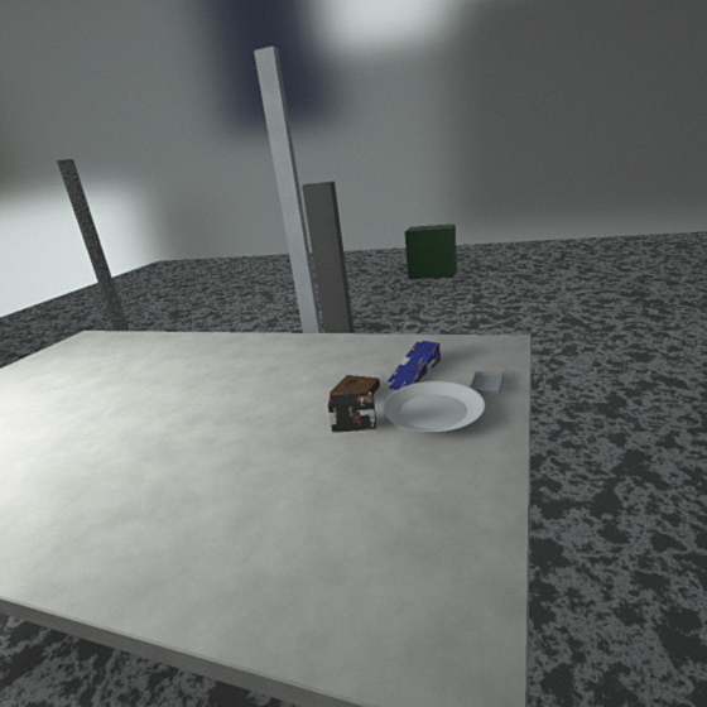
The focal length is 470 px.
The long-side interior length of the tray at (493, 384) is 6.1 centimetres.
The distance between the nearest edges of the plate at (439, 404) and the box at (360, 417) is 1.3 centimetres.
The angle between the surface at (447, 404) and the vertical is 90 degrees.
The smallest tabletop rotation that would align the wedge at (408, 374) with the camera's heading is 38 degrees.
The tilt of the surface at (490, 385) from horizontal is 6 degrees.
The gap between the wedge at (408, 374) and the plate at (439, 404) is 1.6 centimetres.
